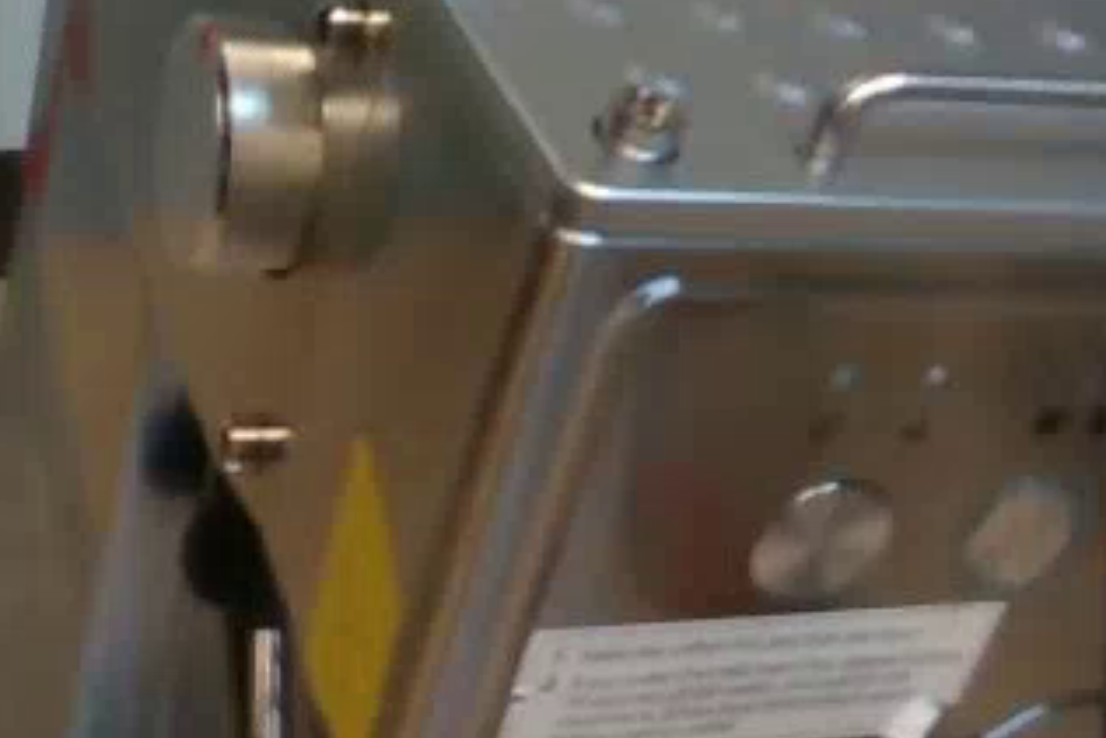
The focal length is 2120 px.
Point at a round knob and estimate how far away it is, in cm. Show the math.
Pixel: (239, 117)
Edge pixels: (227, 267), (253, 30)
Span in the image = sqrt((253 - 227)^2 + (267 - 30)^2) = 238 px
Real span: about 3.4 cm
Distance = focal length * real span / span in the image = 2120 * 3.4 / 238 = 30.3 cm
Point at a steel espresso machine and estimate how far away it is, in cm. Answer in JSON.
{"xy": [729, 64], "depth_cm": 26.2}
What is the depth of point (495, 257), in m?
0.24
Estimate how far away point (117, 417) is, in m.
0.39
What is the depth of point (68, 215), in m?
0.43
